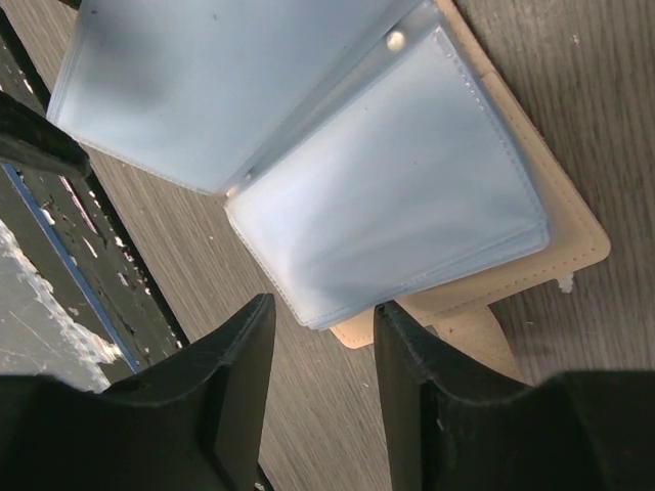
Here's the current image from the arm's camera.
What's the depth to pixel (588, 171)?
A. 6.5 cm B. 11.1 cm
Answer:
B.
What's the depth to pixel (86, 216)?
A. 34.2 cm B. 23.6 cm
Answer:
B.
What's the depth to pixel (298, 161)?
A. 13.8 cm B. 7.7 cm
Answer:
A.
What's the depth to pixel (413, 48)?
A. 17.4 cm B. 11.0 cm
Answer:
B.
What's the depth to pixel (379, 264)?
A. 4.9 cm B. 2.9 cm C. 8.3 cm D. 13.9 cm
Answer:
D.
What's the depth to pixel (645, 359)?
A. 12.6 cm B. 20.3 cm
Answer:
A.
